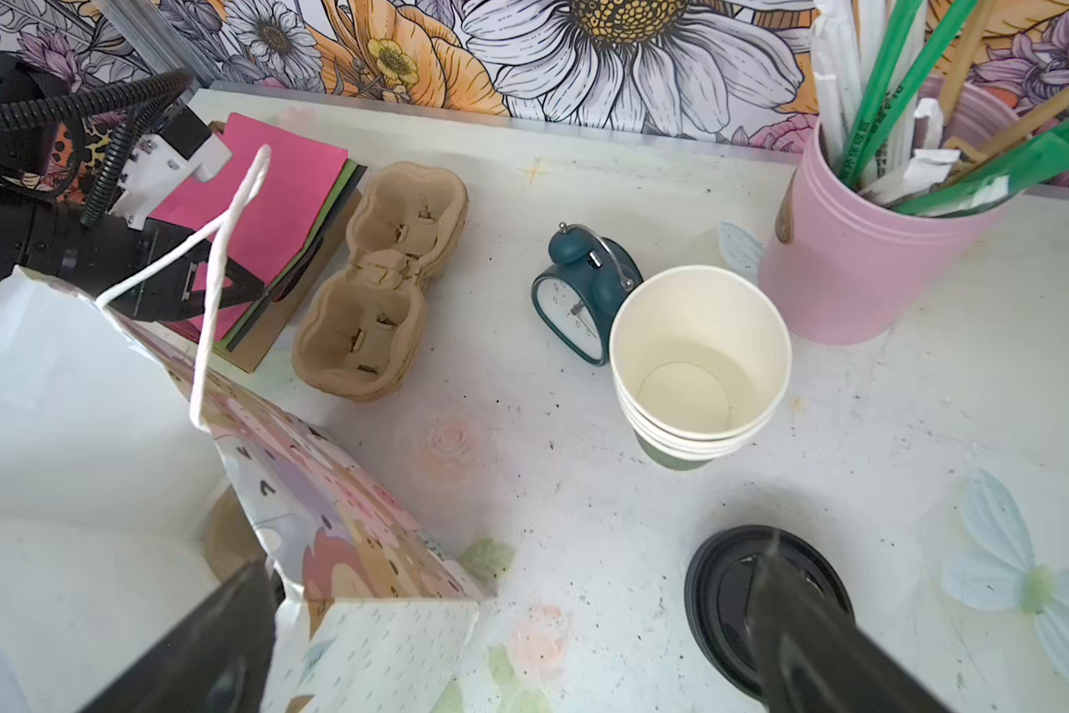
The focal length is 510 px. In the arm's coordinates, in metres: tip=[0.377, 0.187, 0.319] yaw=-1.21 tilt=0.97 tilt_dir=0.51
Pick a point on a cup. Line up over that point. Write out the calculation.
Cup: pixel (681, 309)
Going straight down, the gripper lands at: (597, 588)
Gap right in the picture ≈ 0.065 m
Gap up in the picture ≈ 0.130 m
Picture right, in the arm's axes = (cos(yaw), sin(yaw)) = (cos(-1.21), sin(-1.21)) = (0.353, -0.936)
Picture up, in the arm's axes = (-sin(yaw), cos(yaw)) = (0.936, 0.353)
Move = gap right × picture right + gap up × picture up = 0.065 × (0.353, -0.936) + 0.130 × (0.936, 0.353) = (0.145, -0.015) m
New position = tip + move = (0.377, 0.187) + (0.145, -0.015) = (0.522, 0.172) m
Length of the move = √(0.145² + (-0.015)²) = 0.146 m
Lined up before the move (within 0.02 m)? 0.146 ≥ 0.02, so no
